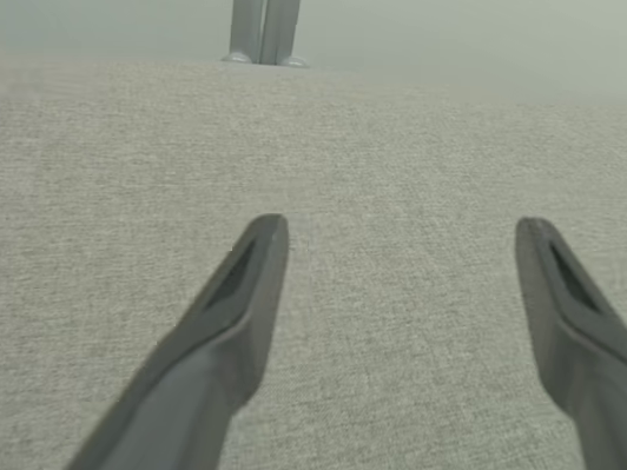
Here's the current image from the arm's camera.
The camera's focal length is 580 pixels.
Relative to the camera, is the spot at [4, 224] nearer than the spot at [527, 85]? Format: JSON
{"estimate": true}
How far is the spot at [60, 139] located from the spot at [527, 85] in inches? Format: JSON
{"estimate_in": 27.7}
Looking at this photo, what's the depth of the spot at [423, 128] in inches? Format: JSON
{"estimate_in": 13.8}
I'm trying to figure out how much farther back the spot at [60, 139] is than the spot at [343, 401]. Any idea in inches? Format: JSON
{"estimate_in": 3.4}
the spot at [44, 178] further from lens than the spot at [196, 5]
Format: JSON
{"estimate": false}
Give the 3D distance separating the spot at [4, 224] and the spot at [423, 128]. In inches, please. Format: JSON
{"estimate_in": 9.0}
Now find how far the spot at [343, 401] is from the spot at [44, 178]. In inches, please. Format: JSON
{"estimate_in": 6.3}
